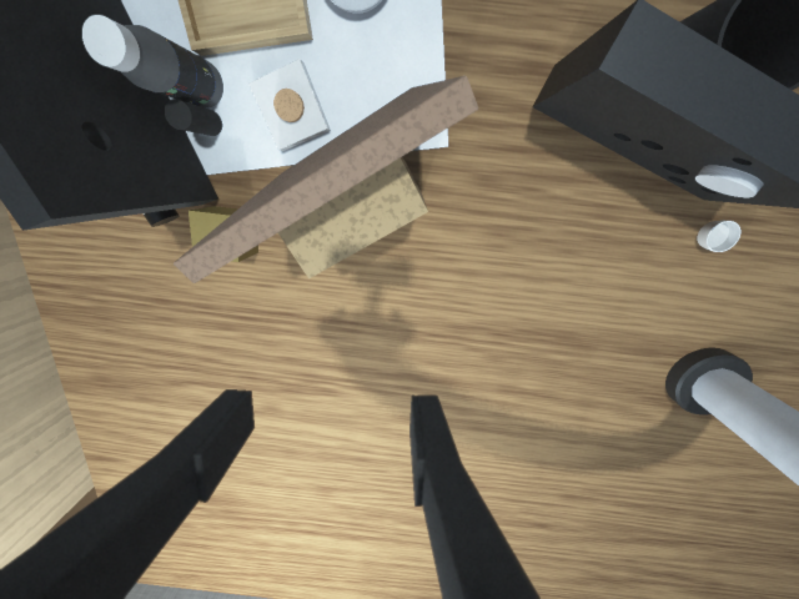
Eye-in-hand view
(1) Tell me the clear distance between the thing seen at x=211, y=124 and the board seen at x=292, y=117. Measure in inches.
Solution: 1.9 in.
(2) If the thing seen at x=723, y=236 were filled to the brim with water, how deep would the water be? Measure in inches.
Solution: 0.5 in.
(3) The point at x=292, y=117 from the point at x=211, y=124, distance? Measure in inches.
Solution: 3.3 in.
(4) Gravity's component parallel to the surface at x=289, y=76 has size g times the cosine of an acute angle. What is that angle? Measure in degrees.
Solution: 90 deg.
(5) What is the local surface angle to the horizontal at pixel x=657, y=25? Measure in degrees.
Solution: 0 deg.
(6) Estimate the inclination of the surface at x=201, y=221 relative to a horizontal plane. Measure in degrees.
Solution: 0 deg.
